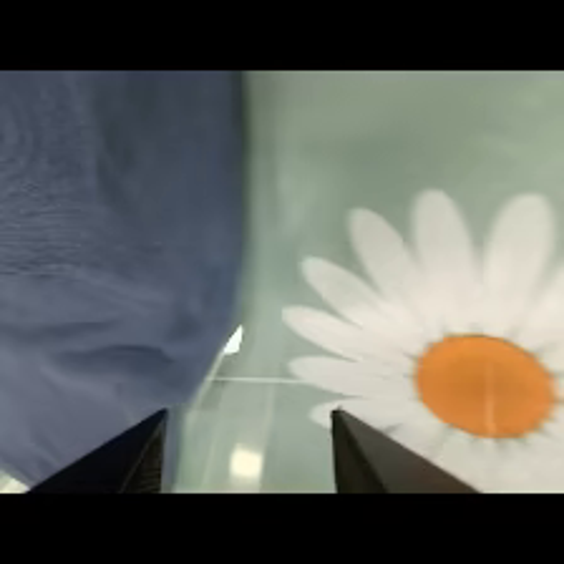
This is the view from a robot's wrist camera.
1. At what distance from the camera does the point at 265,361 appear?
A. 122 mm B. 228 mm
B
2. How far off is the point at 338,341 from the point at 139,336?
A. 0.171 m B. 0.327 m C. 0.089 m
C
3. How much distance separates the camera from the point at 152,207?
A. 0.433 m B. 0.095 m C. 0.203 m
C
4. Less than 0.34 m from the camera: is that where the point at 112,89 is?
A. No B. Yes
B
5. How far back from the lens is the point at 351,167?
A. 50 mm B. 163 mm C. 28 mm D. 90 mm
B
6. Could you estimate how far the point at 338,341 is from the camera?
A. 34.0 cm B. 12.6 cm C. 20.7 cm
C
